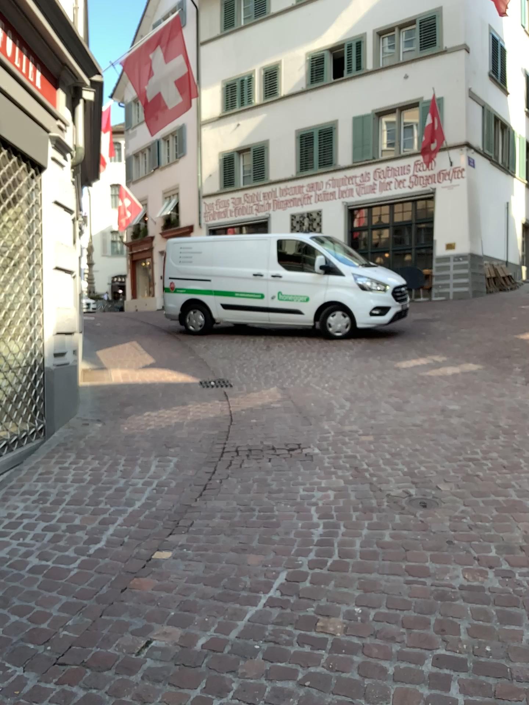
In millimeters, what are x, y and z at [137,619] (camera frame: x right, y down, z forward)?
(-511, 1076, 2365)

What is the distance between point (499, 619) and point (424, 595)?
0.96 ft

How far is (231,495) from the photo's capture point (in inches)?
139

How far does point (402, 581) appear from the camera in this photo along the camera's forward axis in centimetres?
248

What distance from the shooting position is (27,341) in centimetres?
453

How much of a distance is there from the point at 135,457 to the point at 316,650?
8.01 feet

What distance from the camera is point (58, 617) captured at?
2.42 m

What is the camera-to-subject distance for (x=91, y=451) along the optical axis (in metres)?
4.34

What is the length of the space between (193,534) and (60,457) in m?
1.59

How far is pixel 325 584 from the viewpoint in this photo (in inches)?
98.7

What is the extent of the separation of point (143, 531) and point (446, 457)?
6.75 ft

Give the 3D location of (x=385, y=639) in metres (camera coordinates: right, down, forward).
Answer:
(0.43, 1.03, 2.12)

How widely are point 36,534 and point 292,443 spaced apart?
199 cm

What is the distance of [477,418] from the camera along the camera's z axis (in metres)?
4.81

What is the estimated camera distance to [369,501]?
10.9 feet

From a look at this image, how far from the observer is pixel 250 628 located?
225cm

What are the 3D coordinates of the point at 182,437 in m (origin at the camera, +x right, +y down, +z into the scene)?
(-0.66, 0.69, 4.70)
